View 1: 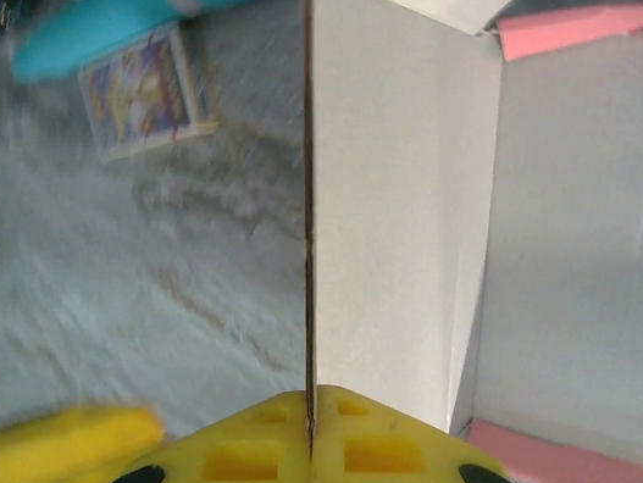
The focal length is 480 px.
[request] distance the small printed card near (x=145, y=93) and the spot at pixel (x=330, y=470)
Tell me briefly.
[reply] Roughly 26.9 centimeters in a straight line.
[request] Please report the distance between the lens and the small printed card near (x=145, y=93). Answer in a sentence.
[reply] It's 28.0 centimeters away.
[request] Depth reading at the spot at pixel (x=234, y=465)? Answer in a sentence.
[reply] It's about 7.3 centimeters away.
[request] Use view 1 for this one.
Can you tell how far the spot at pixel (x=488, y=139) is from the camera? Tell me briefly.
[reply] 21.2 centimeters or so.
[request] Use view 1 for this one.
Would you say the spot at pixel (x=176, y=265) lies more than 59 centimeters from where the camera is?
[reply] Nope
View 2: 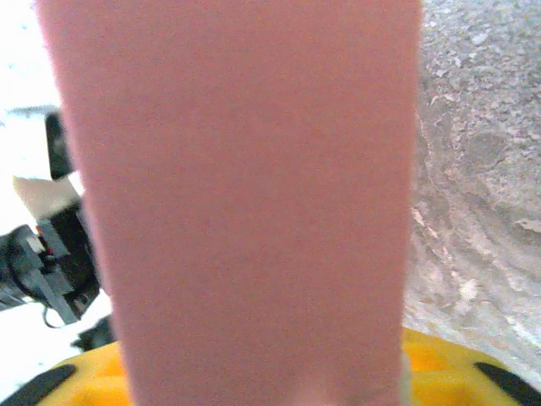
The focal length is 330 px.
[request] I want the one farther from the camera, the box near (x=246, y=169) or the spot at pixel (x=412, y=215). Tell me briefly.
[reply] the spot at pixel (x=412, y=215)
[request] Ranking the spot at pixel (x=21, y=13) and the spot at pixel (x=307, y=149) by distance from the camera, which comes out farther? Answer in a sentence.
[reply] The farther one is the spot at pixel (x=21, y=13).
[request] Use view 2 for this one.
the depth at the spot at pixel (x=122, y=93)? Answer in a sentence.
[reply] It's 4.2 centimeters away.
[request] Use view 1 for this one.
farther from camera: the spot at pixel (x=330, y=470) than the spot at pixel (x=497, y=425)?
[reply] Nope
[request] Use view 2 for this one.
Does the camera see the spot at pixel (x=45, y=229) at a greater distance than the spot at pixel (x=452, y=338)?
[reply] Yep
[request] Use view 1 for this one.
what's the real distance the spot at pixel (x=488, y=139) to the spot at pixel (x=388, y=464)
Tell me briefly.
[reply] Somewhere around 17.2 centimeters.
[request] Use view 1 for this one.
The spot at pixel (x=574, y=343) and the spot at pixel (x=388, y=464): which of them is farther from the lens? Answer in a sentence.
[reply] I think the spot at pixel (x=574, y=343).
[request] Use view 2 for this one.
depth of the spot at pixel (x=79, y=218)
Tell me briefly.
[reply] 22.1 centimeters or so.
